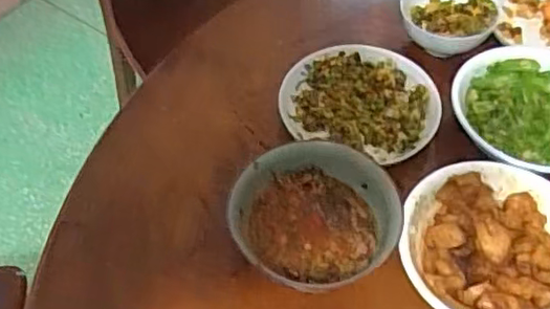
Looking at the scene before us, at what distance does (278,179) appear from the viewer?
0.672m

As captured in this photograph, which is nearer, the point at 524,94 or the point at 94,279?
the point at 94,279

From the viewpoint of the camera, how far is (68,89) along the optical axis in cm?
183.4

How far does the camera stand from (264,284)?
62.2cm

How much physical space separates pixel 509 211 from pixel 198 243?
31.1 cm

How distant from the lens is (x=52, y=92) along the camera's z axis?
5.999 ft

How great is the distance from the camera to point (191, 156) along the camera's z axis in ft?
2.387

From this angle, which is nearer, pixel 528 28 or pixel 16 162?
pixel 528 28

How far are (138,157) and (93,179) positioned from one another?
0.180ft

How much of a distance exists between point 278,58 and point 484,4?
0.848 ft

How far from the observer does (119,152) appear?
73.0 cm

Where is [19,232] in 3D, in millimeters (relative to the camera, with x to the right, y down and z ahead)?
(-615, 187, 1547)

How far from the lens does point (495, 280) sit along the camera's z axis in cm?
60.6

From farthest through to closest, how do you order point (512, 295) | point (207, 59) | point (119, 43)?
point (119, 43), point (207, 59), point (512, 295)

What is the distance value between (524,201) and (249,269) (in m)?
0.278

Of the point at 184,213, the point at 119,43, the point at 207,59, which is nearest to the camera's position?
the point at 184,213

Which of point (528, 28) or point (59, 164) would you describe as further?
point (59, 164)

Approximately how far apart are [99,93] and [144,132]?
114.4cm

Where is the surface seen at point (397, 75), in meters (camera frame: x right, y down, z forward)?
(0.144, -0.092, 0.765)

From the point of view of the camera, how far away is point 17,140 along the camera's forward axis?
1707 mm

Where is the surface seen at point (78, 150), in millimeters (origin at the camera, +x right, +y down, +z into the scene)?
(-519, -11, 1699)

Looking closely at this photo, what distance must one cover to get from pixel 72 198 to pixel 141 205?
7.8 centimetres

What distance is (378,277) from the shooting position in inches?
24.03
